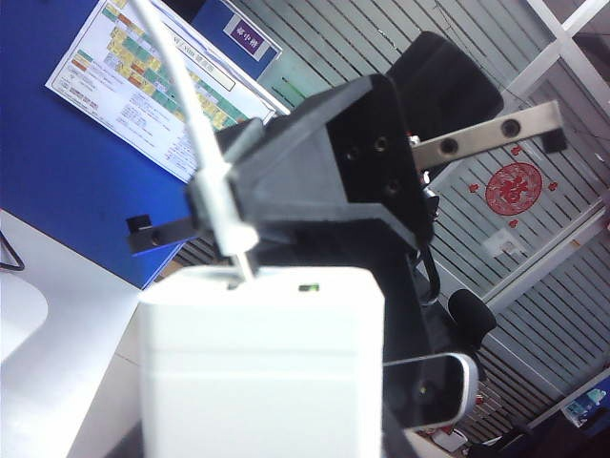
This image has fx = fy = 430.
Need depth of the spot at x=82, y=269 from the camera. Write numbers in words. eighty centimetres
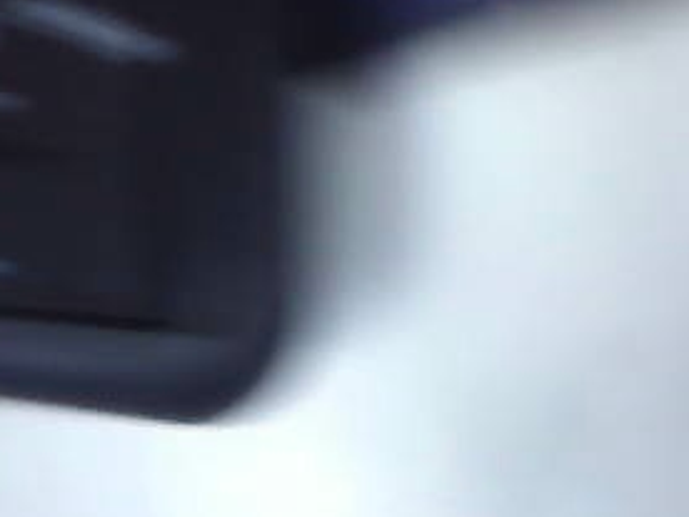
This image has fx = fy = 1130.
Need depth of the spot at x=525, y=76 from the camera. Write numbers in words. fourteen centimetres
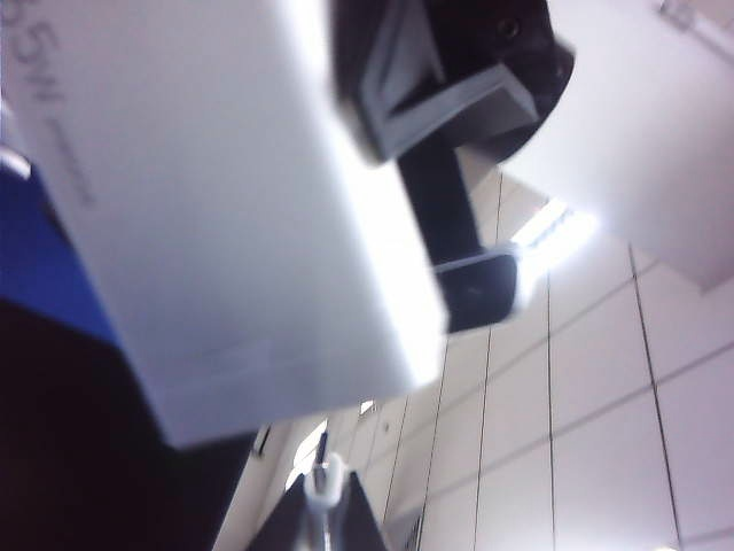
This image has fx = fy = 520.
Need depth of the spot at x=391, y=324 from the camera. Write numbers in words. seven centimetres
